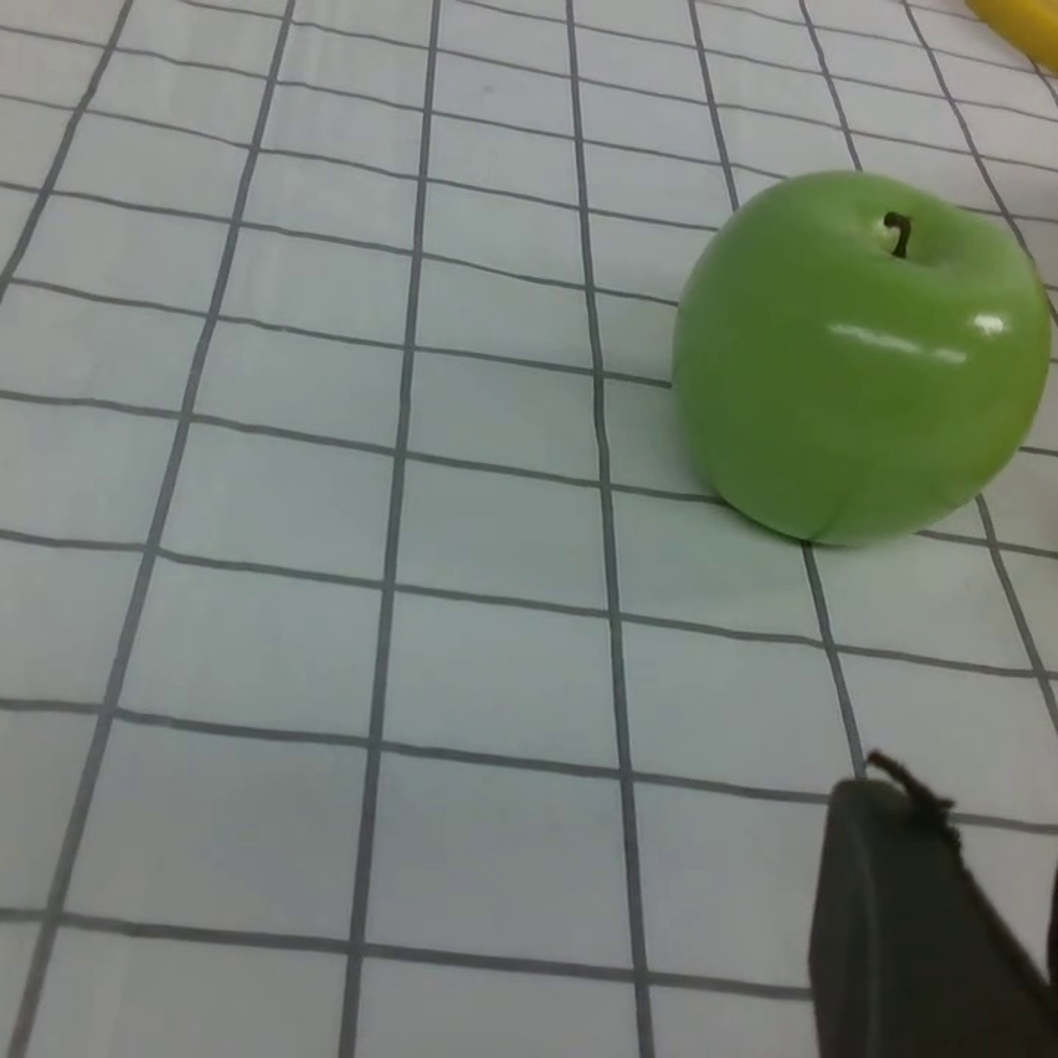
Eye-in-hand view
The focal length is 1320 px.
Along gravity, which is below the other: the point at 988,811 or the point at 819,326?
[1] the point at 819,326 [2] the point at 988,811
[2] the point at 988,811
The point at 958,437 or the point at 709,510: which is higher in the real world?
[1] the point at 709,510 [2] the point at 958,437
[2] the point at 958,437
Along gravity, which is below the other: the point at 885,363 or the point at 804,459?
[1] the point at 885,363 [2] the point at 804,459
[2] the point at 804,459
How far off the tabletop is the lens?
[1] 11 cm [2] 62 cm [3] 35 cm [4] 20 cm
[4] 20 cm
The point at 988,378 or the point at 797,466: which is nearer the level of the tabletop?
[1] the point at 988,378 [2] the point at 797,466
[2] the point at 797,466
